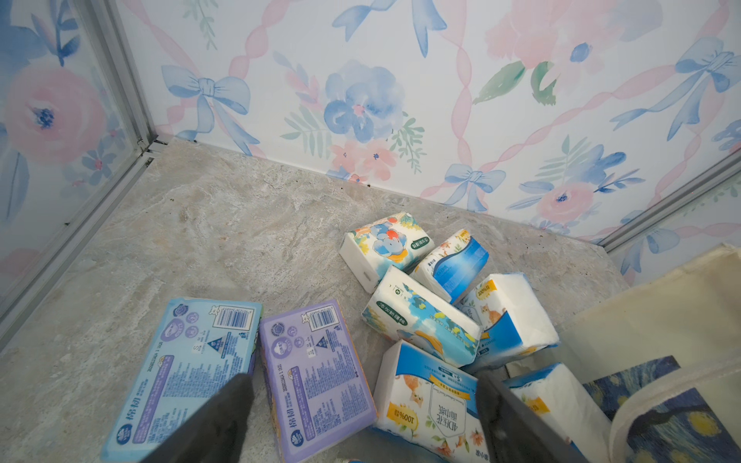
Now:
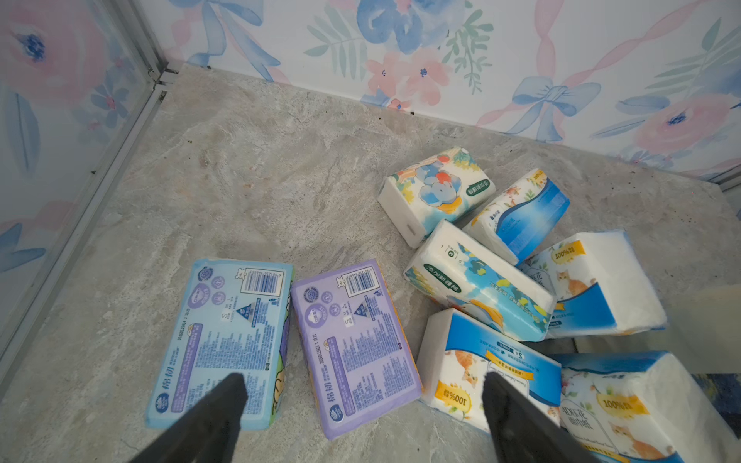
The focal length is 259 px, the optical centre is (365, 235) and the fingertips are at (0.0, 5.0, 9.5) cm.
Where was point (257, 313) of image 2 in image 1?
[227, 345]
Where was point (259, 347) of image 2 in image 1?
[227, 376]
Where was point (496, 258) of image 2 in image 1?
[434, 296]
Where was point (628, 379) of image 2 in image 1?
[534, 385]
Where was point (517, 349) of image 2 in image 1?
[455, 373]
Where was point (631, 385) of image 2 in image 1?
[535, 389]
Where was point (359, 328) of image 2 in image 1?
[320, 358]
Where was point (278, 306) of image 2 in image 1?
[247, 339]
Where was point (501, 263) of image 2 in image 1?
[438, 300]
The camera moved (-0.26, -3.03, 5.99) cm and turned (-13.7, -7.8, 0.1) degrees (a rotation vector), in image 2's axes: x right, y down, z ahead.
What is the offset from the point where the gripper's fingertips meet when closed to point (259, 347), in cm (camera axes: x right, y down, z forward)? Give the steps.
In image 1: (227, 376)
Lens distortion: small
Without the rotation = (227, 376) rotated by (13.7, 7.8, -0.1) degrees = (279, 298)
Shift in y = 298 − 347 = -49 px
Pixels from centre = 298 − 235 = 63 px
Depth = (focal length × move down − pixels from centre × move ahead) ÷ shift = (259 × (-3.03) − 63 × 5.99) ÷ (-49) = (-784.77 − 377.37) ÷ (-49) = -1162.14 ÷ (-49) = 23.7 cm
Right of the camera ≈ -9.7 cm
Down from the camera ≈ 9.5 cm
From the fingertips = (right, down, depth) − fingertips = (-9.7, 9.5, 23.7) − (0.0, 5.0, 9.5) = (-9.7, 4.5, 14.2) cm
Between the fingers? no
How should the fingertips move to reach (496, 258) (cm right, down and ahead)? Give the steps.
In image 1: (434, 296)
Lens distortion: small
Without the rotation = (434, 296) rotated by (13.7, 7.8, -0.1) degrees = (471, 234)
Shift in x = 471 − 496 = -25 px
Pixels from centre = 471 − 365 = 106 px
Depth = (focal length × move right − pixels from centre × move ahead) ÷ shift = (259 × (-0.26) − 106 × 5.99) ÷ (-25) = (-67.34 − 634.94) ÷ (-25) = -702.28 ÷ (-25) = 28.1 cm
Right of the camera ≈ 14.2 cm
Down from the camera ≈ 2.3 cm
From the fingertips = (right, down, depth) − fingertips = (14.2, 2.3, 28.1) − (0.0, 5.0, 9.5) = (14.2, -2.7, 18.6) cm
Between the fingers? no
